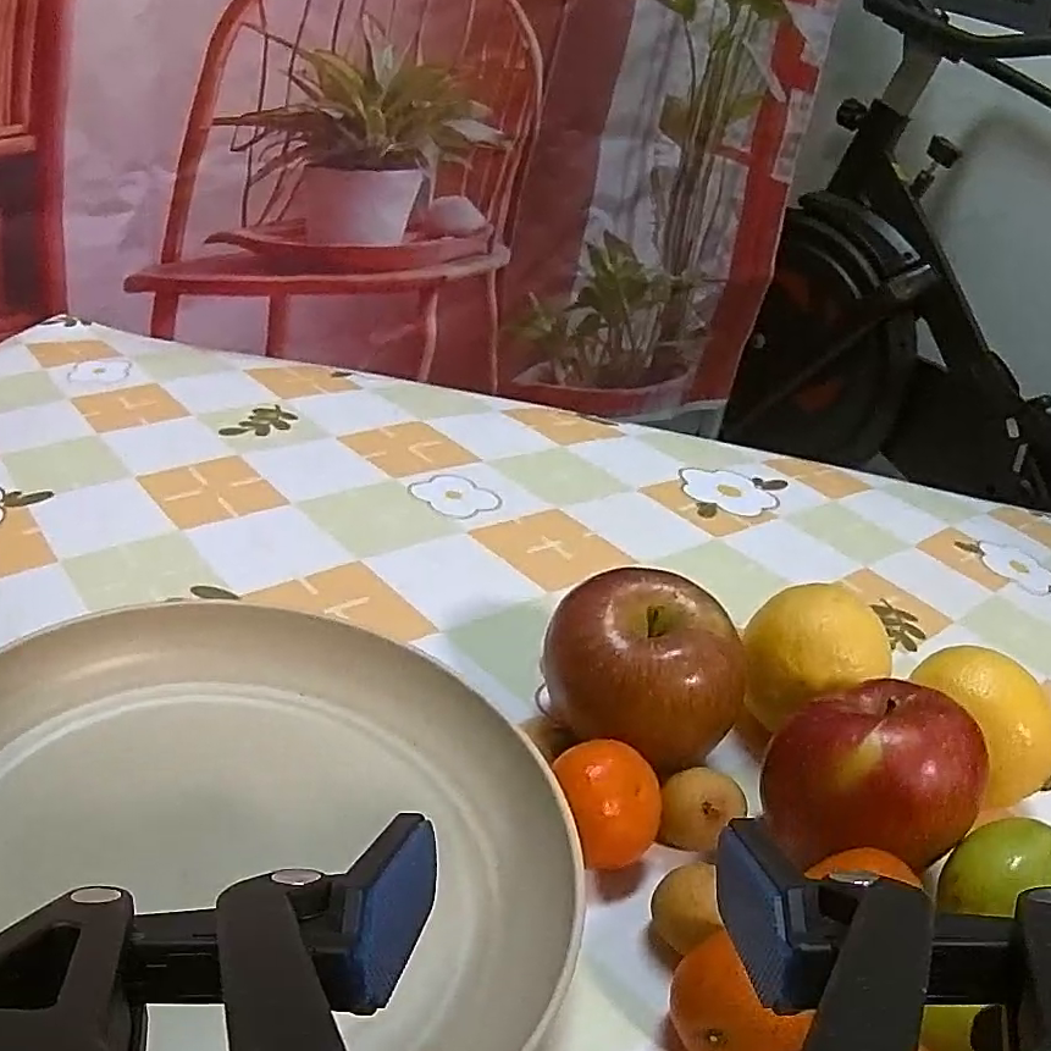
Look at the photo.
Which is smaller in real life, the red apple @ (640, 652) or the tangerine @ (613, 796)?
the tangerine

Moving the small yellow fruit @ (1000, 691) horizontally to reach the tangerine: right or left?
left

In image coordinates, is the red apple located right or left of the small yellow fruit @ (1000, 691)?
left

In camera terms, the target is the beige plate @ (172, 752): what left/right, up/down and forward/back move should the small yellow fruit @ (1000, 691) make to get there? Round it.
left by 10 in, down by 1 in, back by 1 in

